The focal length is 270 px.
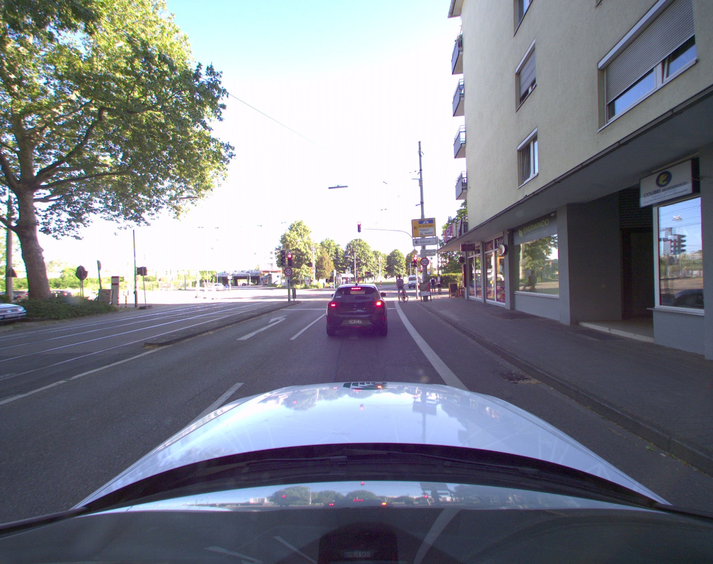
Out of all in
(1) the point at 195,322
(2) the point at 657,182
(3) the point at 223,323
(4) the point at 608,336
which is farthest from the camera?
(1) the point at 195,322

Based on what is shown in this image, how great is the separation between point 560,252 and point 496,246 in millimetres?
4859

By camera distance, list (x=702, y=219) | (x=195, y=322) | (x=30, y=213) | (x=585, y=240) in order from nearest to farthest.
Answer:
(x=702, y=219), (x=585, y=240), (x=195, y=322), (x=30, y=213)

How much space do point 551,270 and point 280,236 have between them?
190 ft

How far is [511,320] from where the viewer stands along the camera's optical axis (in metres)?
8.01

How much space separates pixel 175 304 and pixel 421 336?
70.7 ft

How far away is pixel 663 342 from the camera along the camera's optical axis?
15.6ft

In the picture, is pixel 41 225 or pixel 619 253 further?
pixel 41 225

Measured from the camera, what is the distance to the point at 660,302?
4.92 metres

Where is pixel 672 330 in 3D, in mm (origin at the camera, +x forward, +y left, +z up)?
(4635, -5397, -854)

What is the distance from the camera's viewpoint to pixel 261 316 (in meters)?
11.6

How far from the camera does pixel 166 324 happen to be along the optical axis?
32.8 ft

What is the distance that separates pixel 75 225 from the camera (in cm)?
1863

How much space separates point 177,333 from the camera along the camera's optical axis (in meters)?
7.42

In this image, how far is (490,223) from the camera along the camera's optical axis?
9.38 m

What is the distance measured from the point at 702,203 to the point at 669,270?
1.23 m

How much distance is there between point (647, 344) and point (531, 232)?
5.04 meters

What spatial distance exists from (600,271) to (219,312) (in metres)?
15.4

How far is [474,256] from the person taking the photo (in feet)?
49.8

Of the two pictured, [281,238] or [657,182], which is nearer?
[657,182]

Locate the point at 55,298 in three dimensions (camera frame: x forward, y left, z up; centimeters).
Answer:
(1449, 1663, -96)

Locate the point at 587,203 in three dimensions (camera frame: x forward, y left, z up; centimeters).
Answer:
(701, -593, 199)

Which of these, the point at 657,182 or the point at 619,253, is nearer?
the point at 657,182
